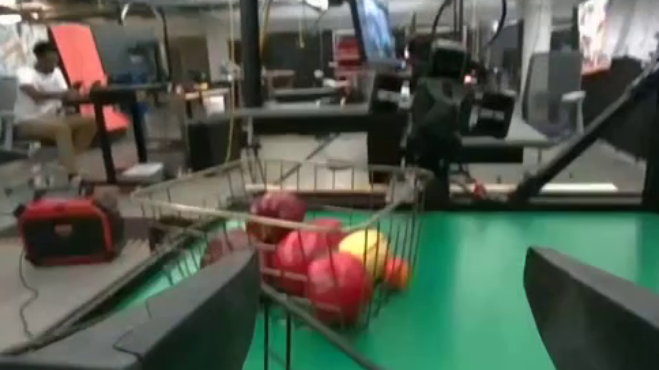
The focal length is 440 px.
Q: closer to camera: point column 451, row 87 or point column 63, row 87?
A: Point column 451, row 87, I think.
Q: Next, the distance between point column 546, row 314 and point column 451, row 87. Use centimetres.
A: ~50 centimeters
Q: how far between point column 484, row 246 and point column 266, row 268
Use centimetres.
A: About 31 centimeters apart.
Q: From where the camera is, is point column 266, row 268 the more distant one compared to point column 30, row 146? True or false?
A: false
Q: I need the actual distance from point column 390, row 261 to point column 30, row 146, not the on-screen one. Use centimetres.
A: approx 530 centimeters
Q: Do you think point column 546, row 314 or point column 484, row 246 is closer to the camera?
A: Point column 546, row 314 sits closer.
